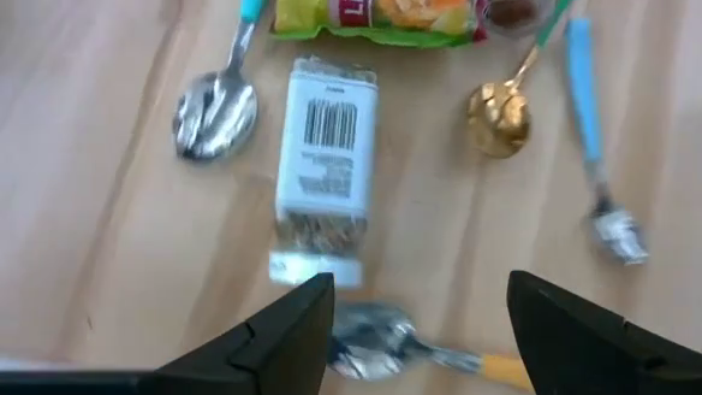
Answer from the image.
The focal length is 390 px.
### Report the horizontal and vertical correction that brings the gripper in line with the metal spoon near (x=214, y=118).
Before approaching the metal spoon near (x=214, y=118), the arm must first move 9.5 centimetres to the left and 3.7 centimetres up.

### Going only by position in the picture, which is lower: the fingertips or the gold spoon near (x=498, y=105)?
The fingertips are lower in the picture.

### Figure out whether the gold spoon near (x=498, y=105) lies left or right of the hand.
To grasp the gold spoon near (x=498, y=105), the jaws have to slide right.

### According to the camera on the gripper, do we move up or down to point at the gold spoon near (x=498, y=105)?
Going by the hand-eye camera, the hand must shift toward the gold spoon near (x=498, y=105) up.

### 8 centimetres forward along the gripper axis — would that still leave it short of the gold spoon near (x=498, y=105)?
yes

